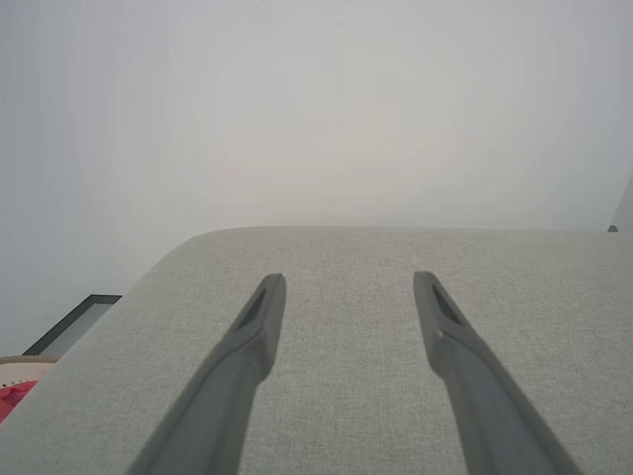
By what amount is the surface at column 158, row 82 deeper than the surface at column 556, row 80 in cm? Around 13 cm.
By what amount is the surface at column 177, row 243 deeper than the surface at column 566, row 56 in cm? Around 37 cm.
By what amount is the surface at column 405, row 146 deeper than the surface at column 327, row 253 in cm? Around 23 cm.
